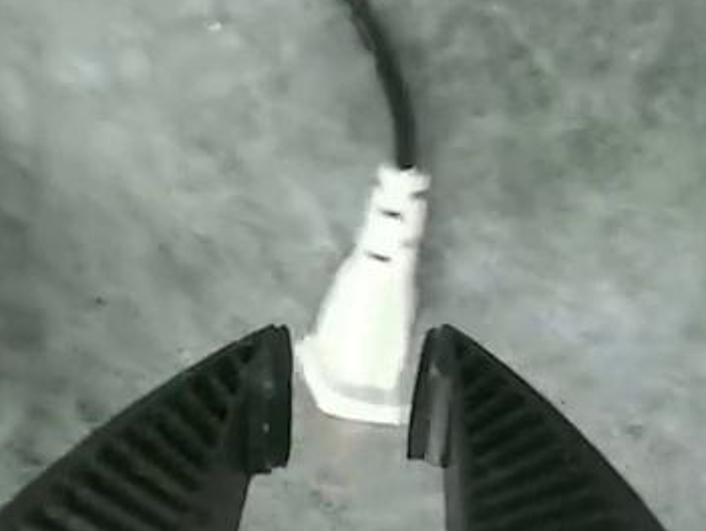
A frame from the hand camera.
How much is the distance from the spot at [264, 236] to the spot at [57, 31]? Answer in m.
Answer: 0.045 m
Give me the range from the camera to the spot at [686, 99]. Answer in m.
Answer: 0.137 m
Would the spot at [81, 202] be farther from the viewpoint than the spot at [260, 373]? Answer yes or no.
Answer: yes
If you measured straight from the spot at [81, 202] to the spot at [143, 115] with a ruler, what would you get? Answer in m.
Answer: 0.019 m
